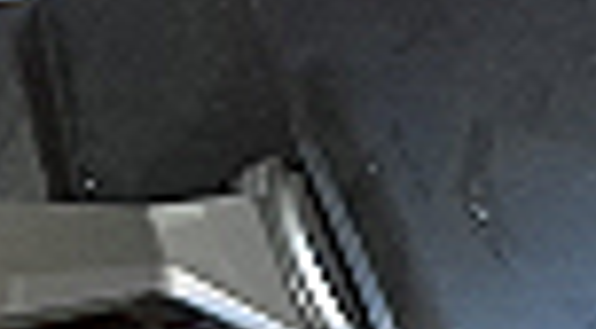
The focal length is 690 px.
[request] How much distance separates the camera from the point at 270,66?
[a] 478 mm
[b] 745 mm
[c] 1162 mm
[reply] [a] 478 mm
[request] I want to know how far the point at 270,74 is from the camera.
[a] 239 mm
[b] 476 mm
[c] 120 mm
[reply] [b] 476 mm
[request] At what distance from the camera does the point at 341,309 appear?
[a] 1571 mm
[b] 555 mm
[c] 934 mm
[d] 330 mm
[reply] [d] 330 mm
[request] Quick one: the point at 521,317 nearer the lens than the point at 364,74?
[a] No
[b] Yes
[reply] [b] Yes
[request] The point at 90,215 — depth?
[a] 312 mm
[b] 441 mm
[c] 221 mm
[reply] [c] 221 mm
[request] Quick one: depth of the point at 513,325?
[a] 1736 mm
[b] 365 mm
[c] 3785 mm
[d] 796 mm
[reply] [b] 365 mm
